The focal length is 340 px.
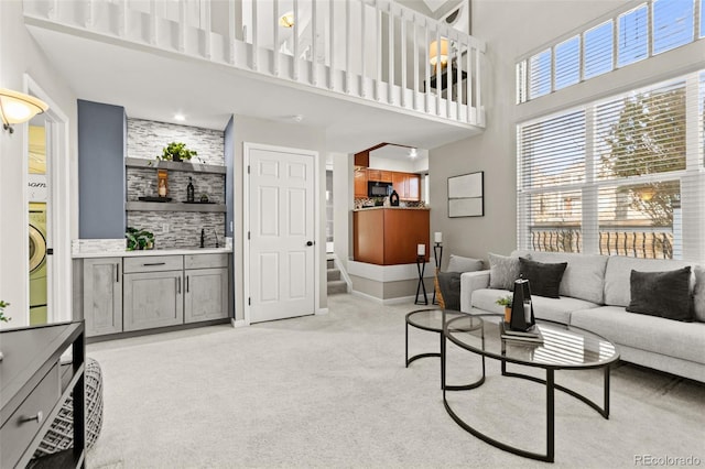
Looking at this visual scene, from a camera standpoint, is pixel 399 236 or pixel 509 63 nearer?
pixel 509 63

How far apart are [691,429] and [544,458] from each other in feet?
3.22

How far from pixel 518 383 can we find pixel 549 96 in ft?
10.6

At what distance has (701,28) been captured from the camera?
2.78m

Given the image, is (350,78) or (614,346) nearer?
(614,346)

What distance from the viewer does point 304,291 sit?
449 cm

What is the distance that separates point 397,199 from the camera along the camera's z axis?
18.4 feet

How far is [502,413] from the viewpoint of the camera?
204cm

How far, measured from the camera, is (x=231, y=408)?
2.14 m

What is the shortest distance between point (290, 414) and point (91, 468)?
3.18ft

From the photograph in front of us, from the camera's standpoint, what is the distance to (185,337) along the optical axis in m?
3.63

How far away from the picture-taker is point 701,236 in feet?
9.13

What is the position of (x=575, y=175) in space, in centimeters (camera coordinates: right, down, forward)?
(245, -65, 374)

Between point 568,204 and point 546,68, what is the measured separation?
5.29 feet

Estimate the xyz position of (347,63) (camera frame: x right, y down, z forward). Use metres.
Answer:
(-0.05, -1.77, 3.51)

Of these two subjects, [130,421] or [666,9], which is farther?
[666,9]

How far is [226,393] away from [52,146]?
111 inches

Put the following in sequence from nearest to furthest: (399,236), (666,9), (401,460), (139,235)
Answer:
1. (401,460)
2. (666,9)
3. (139,235)
4. (399,236)

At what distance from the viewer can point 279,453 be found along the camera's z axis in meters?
1.71

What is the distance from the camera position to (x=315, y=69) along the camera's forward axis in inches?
131

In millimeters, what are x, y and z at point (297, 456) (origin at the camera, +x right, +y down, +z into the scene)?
(-270, 1099, 1686)

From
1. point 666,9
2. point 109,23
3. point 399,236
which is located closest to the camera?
point 109,23

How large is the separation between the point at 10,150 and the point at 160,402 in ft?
6.05
